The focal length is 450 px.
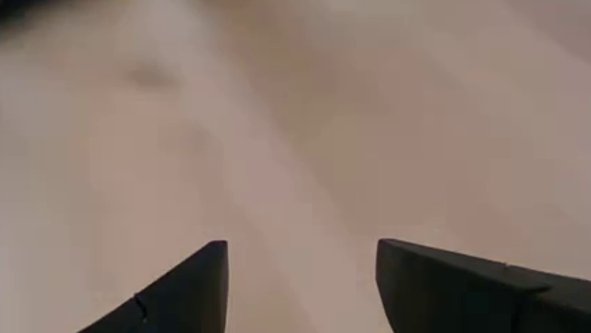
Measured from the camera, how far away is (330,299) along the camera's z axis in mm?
240

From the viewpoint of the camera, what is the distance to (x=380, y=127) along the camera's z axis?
0.971 ft

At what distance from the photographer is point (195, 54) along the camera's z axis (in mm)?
368

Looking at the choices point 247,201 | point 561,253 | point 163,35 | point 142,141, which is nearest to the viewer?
point 561,253

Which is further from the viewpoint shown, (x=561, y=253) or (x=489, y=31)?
(x=489, y=31)

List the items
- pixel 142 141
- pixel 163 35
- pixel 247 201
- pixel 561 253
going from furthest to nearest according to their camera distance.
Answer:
pixel 163 35, pixel 142 141, pixel 247 201, pixel 561 253

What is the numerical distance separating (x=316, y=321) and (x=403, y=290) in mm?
150

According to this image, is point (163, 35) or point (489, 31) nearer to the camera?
point (489, 31)

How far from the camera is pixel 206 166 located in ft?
0.995

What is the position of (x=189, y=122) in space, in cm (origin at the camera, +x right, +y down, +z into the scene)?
(-7.8, -3.2, 32.8)

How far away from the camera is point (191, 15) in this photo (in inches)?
15.58

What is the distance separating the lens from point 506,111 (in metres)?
0.287

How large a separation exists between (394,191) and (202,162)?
12.8 centimetres

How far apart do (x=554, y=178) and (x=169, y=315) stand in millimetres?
251

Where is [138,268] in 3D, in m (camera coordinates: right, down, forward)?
(-0.097, 0.063, 0.269)

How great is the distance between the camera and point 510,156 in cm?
26.9

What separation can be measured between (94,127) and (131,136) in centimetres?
3.7

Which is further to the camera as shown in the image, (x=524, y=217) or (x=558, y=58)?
(x=558, y=58)

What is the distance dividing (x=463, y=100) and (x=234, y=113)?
0.507 feet

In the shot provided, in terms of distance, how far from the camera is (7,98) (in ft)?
1.253

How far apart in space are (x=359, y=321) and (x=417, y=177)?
92 mm

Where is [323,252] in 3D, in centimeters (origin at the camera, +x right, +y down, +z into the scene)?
(1.6, 4.9, 25.5)

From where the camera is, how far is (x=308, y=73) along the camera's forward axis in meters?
0.334
